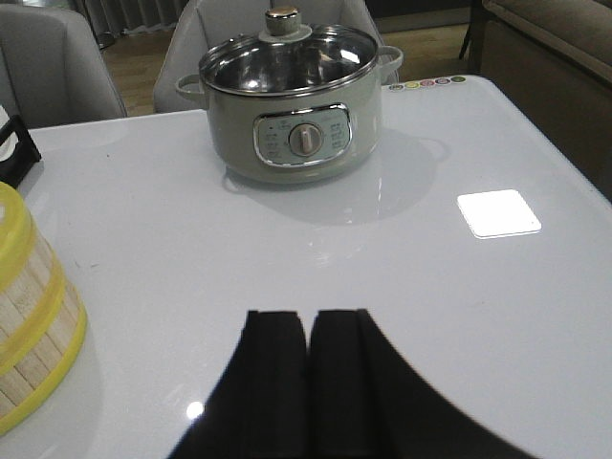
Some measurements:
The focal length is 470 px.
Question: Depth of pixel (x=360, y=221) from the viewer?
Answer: About 56.9 cm from the camera.

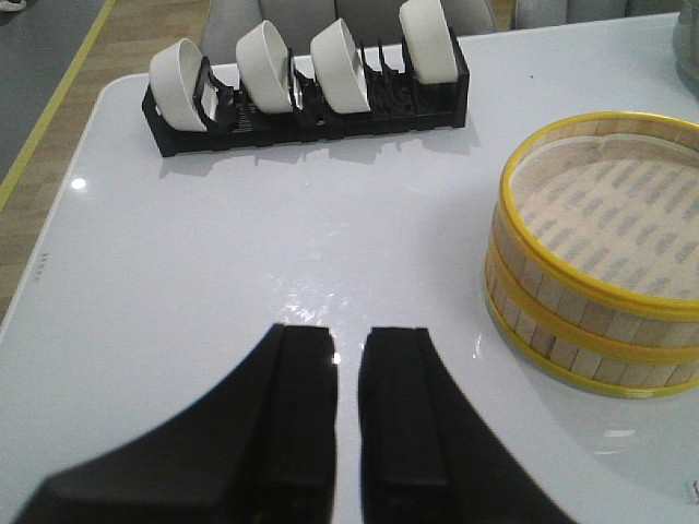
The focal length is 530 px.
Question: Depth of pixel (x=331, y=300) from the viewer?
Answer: About 53.3 cm from the camera.

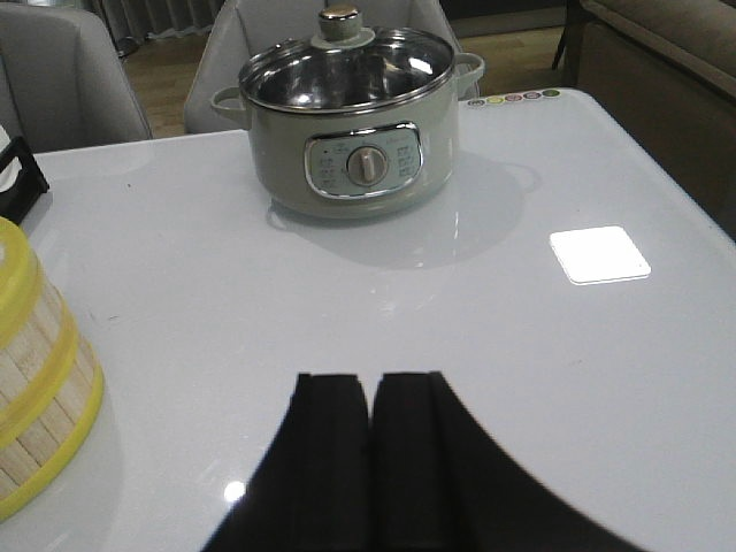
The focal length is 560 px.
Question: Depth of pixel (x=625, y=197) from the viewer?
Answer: About 63.0 cm from the camera.

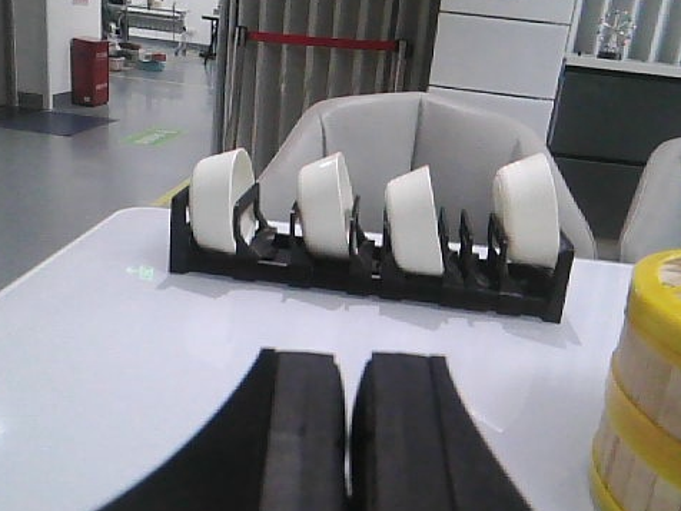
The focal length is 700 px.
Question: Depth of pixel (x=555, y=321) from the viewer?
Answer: About 70.0 cm from the camera.

